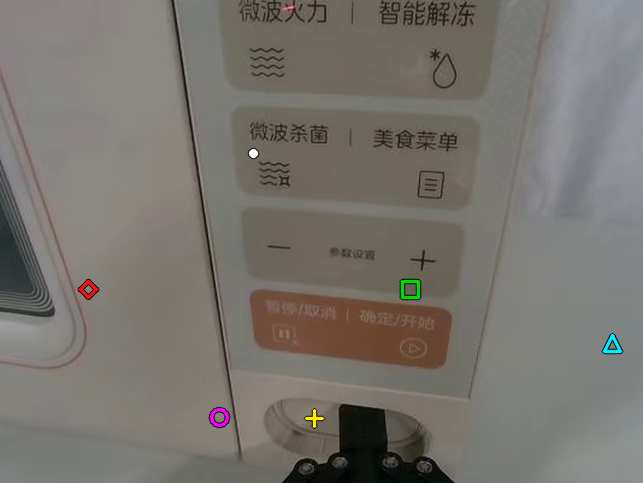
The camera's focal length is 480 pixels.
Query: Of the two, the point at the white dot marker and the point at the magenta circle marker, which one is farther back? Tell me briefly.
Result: The point at the magenta circle marker is more distant.
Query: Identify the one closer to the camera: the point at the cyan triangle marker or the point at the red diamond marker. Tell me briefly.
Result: The point at the red diamond marker.
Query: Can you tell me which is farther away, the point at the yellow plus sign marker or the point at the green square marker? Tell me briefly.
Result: My answer is the point at the yellow plus sign marker.
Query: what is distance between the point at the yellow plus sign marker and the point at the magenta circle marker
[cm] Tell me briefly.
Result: About 3.6 centimeters.
